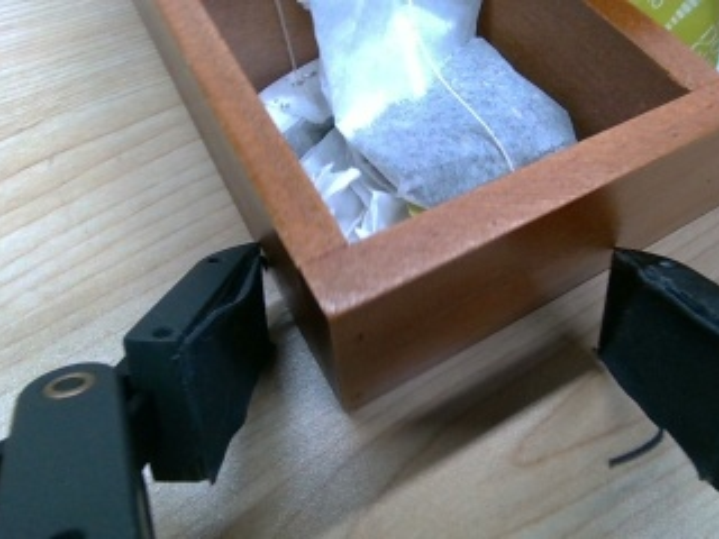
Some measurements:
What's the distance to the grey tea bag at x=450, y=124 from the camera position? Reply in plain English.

Along the camera's viewing axis, the grey tea bag at x=450, y=124 is 99 millimeters out.

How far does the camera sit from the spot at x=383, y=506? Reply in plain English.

The z-distance from the camera to the spot at x=383, y=506 is 91 millimeters.

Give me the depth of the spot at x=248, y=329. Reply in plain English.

The depth of the spot at x=248, y=329 is 82 millimeters.

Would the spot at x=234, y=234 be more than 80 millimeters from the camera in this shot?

yes

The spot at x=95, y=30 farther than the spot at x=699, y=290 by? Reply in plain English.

The depth gap between the spot at x=699, y=290 and the farther spot at x=95, y=30 is 85 millimeters.

